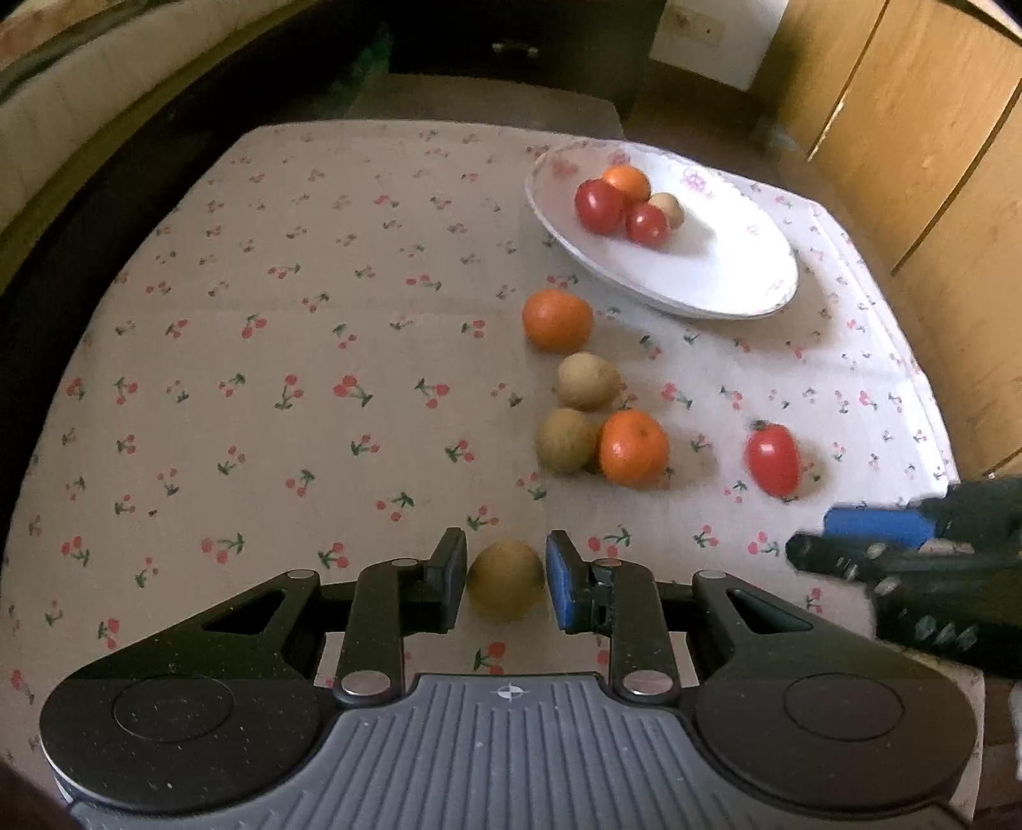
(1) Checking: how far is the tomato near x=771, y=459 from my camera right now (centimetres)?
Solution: 20.8
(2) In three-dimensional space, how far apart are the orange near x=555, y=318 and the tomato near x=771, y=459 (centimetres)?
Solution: 12.6
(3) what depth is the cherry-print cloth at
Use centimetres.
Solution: 21.1
